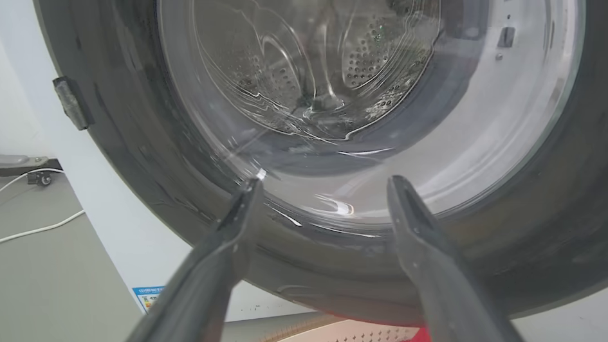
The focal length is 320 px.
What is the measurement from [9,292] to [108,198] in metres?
0.538

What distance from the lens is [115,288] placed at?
0.679 meters

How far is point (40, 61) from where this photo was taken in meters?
0.302

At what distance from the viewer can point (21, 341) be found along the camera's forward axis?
23.38 inches

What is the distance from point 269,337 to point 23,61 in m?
0.398

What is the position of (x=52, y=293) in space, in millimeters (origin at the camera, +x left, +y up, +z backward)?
(524, -256, -682)

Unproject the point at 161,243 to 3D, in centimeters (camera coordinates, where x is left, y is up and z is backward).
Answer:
(19.3, -9.8, -44.3)

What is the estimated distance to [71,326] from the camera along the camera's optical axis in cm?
61.6

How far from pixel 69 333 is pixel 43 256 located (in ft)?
0.884

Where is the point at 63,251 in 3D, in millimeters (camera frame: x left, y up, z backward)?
(572, -192, -782)

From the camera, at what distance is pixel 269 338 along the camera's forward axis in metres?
0.407

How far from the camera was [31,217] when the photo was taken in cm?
89.5

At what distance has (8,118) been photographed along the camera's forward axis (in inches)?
37.36

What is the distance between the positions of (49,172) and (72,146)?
87.5cm

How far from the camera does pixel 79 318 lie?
0.628m

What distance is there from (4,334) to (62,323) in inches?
4.18

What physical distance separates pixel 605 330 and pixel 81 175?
87.3cm

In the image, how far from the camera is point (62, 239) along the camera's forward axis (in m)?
0.819
